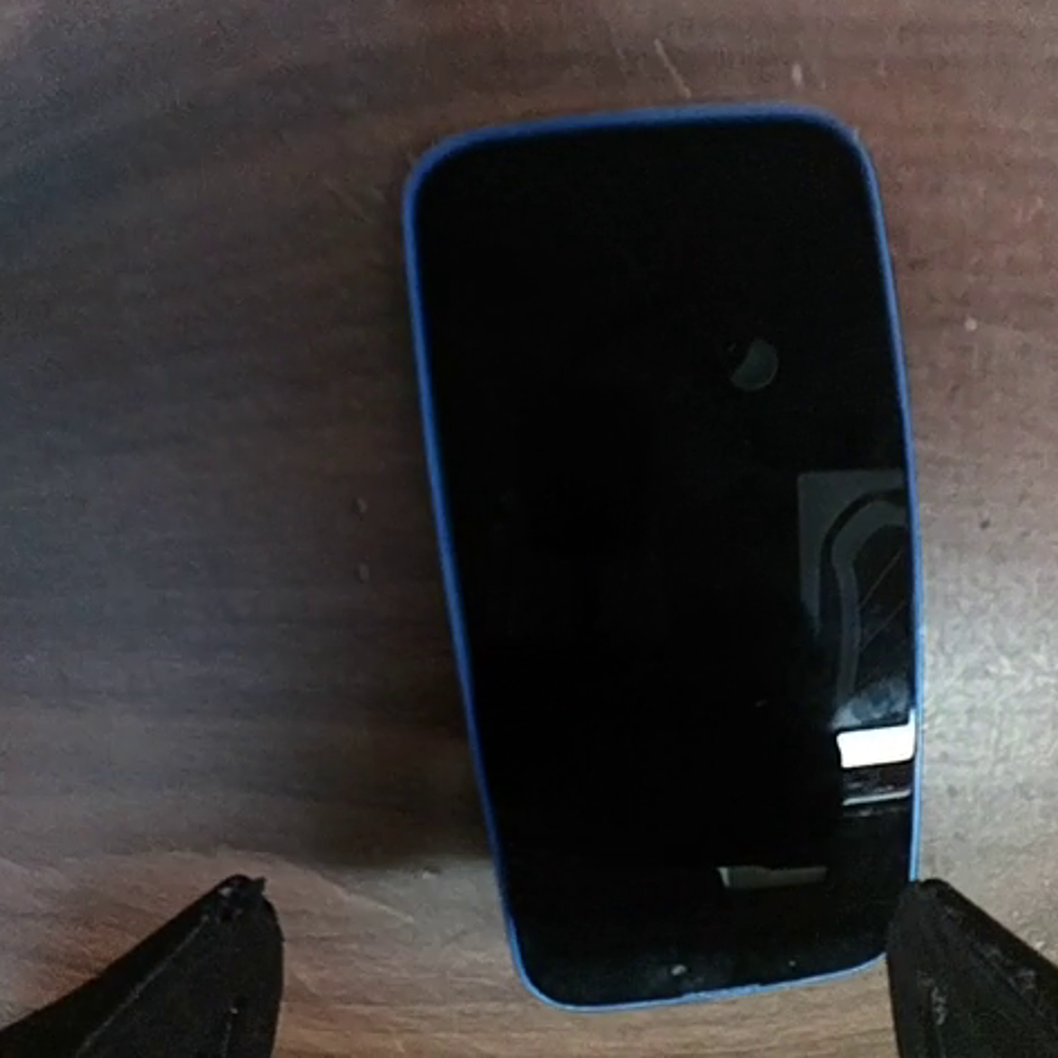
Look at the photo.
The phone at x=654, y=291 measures 7.2 cm across.
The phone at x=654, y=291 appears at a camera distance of 10.6 cm.
